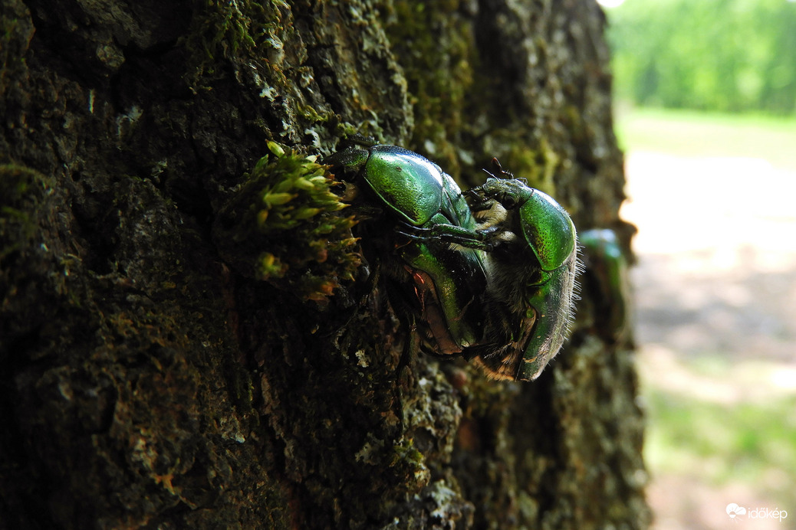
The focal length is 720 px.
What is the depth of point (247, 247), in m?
0.055
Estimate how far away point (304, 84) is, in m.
0.065
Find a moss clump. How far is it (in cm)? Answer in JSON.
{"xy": [288, 227], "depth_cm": 5.4}
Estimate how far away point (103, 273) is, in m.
0.055
